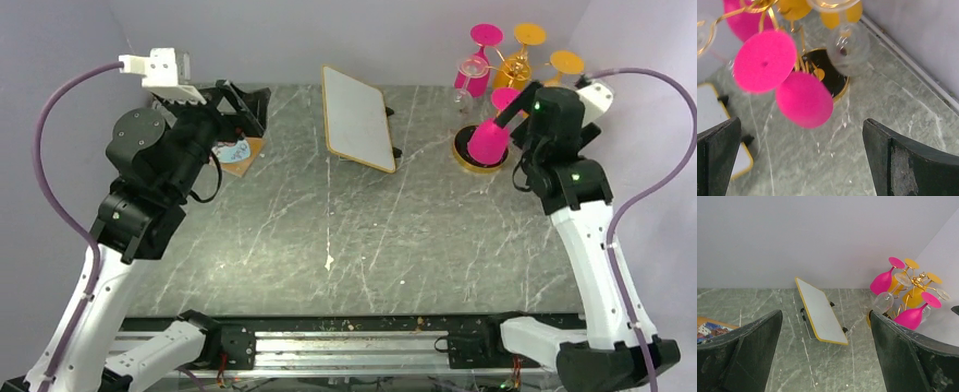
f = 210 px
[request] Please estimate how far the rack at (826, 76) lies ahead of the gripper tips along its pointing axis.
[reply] 11.2 in ahead.
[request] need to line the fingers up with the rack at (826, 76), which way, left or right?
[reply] I'm going with right.
